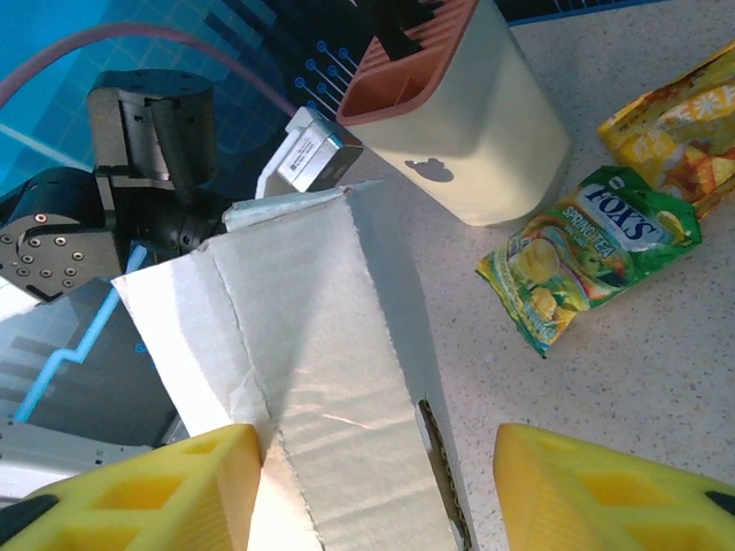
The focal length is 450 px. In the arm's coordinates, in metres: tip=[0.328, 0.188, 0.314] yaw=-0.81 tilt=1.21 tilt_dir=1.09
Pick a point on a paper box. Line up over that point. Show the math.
Paper box: at (287, 327)
Where the gripper would land: (375, 447)
Error right in the image ~ -0.003 m
Error up in the image ~ 0.019 m
Image right, in the arm's axes = (cos(yaw), sin(yaw)) = (cos(-0.81), sin(-0.81)) = (0.689, -0.724)
Image up, in the arm's axes = (-sin(yaw), cos(yaw)) = (0.724, 0.689)
Move = error right * image right + error up * image up = -0.003 * (0.689, -0.724) + 0.019 * (0.724, 0.689) = (0.012, 0.015) m
Goal = tip + move = (0.328, 0.188) + (0.012, 0.015) = (0.340, 0.203) m
Distance to move = sqrt(0.012**2 + 0.015**2) = 0.019 m
Lined up already (within 0.02 m)? 0.019 < 0.02, so yes
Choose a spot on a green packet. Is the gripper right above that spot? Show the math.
Green packet: at (616, 230)
Where the gripper would land: (375, 447)
Error right in the image ~ 0.031 m
Error up in the image ~ 0.221 m
Image right, in the arm's axes = (cos(yaw), sin(yaw)) = (cos(-0.81), sin(-0.81)) = (0.689, -0.724)
Image up, in the arm's axes = (-sin(yaw), cos(yaw)) = (0.724, 0.689)
Move = error right * image right + error up * image up = 0.031 * (0.689, -0.724) + 0.221 * (0.724, 0.689) = (0.181, 0.130) m
Goal = tip + move = (0.328, 0.188) + (0.181, 0.130) = (0.509, 0.318) m
Distance to move = sqrt(0.181**2 + 0.130**2) = 0.223 m
Lined up (within 0.02 m)? 0.223 >= 0.02, so no
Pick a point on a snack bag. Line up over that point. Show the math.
Snack bag: at (674, 134)
Where the gripper would land: (375, 447)
Error right in the image ~ 0.098 m
Error up in the image ~ 0.280 m
Image right, in the arm's axes = (cos(yaw), sin(yaw)) = (cos(-0.81), sin(-0.81)) = (0.689, -0.724)
Image up, in the arm's axes = (-sin(yaw), cos(yaw)) = (0.724, 0.689)
Move = error right * image right + error up * image up = 0.098 * (0.689, -0.724) + 0.280 * (0.724, 0.689) = (0.270, 0.122) m
Goal = tip + move = (0.328, 0.188) + (0.270, 0.122) = (0.598, 0.310) m
Distance to move = sqrt(0.270**2 + 0.122**2) = 0.296 m
Lined up already (within 0.02 m)? 0.296 >= 0.02, so no
